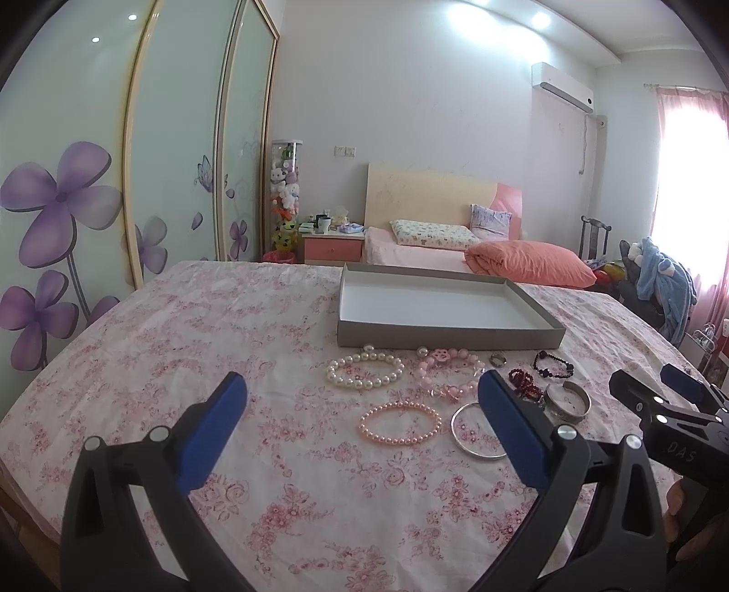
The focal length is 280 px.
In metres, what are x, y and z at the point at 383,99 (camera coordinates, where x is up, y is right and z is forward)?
(1.655, 0.172, 1.910)

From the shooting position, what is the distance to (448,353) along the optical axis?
0.31 metres

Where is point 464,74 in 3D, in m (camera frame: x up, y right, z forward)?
(2.004, 0.906, 1.799)

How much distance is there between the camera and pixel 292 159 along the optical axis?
1924 mm

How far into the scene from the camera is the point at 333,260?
83.04 inches

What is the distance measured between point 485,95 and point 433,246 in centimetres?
160.3

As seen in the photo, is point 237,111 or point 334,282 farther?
point 237,111

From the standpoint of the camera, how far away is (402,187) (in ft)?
7.15

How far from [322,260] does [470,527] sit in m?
2.05

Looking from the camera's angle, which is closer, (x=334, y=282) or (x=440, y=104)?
(x=334, y=282)

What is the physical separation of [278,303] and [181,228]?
1021mm

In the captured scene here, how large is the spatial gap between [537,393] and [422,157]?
7.579 feet

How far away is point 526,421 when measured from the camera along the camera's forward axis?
68 millimetres

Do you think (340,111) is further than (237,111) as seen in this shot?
Yes

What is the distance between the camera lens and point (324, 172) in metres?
2.15

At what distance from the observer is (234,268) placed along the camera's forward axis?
20.55 inches

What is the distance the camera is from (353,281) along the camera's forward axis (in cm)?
49.3

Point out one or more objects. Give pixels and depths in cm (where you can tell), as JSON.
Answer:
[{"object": "white pearl bracelet", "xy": [353, 383]}, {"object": "grey tray", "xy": [449, 336], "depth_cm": 31.6}]
